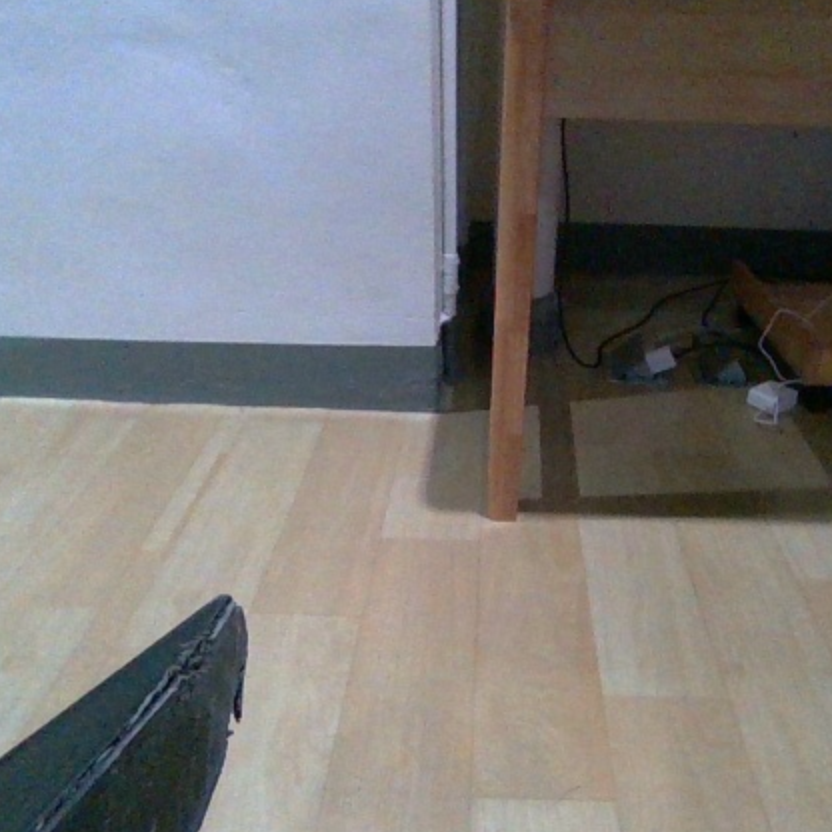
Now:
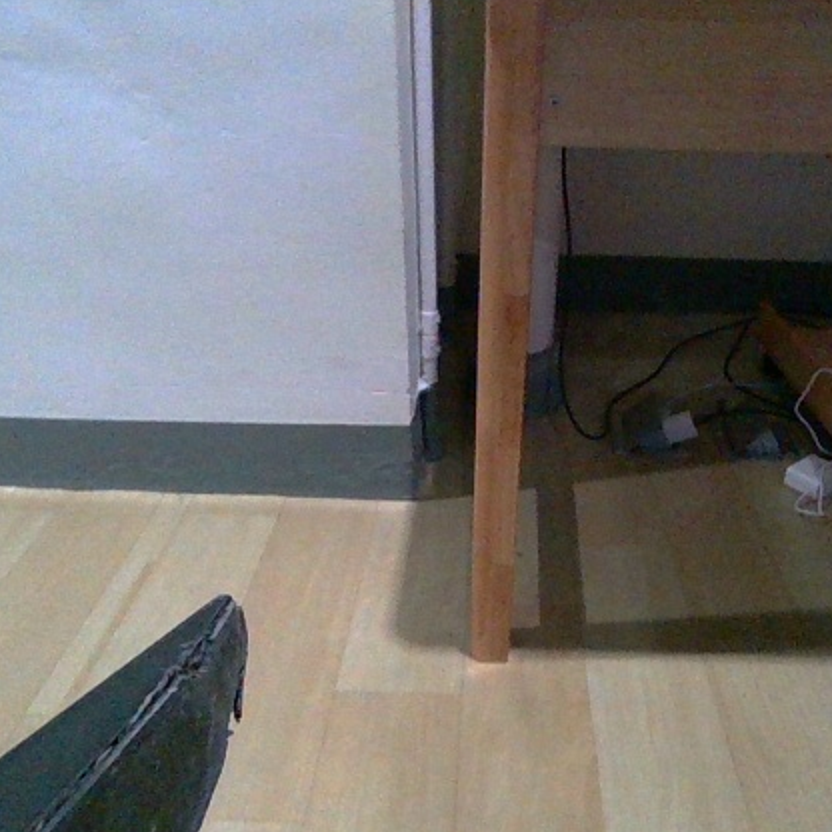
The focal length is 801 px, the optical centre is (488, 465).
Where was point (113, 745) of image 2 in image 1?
on the gripper
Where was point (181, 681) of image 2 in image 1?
on the gripper
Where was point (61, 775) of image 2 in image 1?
on the gripper
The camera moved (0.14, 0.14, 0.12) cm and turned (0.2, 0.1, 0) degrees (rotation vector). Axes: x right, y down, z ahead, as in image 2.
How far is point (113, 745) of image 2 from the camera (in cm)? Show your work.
Same point in image 1: it moves with the camera, so can't triangulate
Depth by eye ≈ 7.2 cm
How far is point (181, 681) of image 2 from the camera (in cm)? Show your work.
Same point in image 1: it moves with the camera, so can't triangulate
Depth by eye ≈ 8.2 cm
